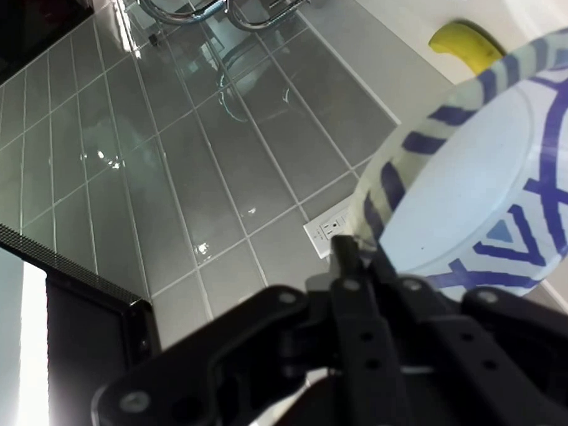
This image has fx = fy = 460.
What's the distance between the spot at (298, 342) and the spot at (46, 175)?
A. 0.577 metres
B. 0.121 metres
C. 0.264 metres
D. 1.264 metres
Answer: D. 1.264 metres
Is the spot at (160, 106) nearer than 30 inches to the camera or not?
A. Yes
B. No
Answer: B. No
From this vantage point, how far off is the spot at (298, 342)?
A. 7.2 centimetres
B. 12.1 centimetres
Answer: B. 12.1 centimetres
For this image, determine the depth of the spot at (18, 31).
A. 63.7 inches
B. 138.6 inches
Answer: A. 63.7 inches
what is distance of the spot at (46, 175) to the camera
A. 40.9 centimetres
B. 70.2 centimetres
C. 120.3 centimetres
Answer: C. 120.3 centimetres
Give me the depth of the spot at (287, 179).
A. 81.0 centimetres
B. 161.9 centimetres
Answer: A. 81.0 centimetres
